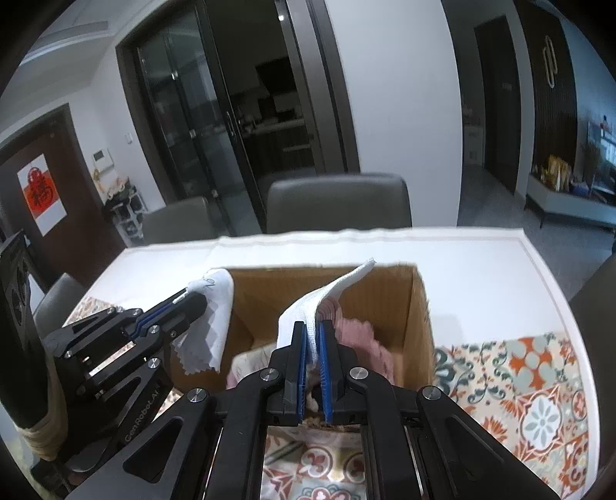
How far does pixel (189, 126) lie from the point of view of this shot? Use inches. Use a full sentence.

The distance between the lens and pixel (189, 126) is 51.7 in.

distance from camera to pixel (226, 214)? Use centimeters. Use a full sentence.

Relative to the camera, pixel (226, 214) sits at a depth of 182.2 cm.

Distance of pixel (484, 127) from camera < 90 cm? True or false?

False.

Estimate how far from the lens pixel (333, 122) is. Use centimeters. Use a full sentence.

From where the picture was taken, pixel (333, 122) is about 118.1 cm away.

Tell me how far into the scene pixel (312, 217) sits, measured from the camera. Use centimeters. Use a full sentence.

The distance from the camera to pixel (312, 217) is 58.7 cm.

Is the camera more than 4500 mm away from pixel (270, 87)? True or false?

False.

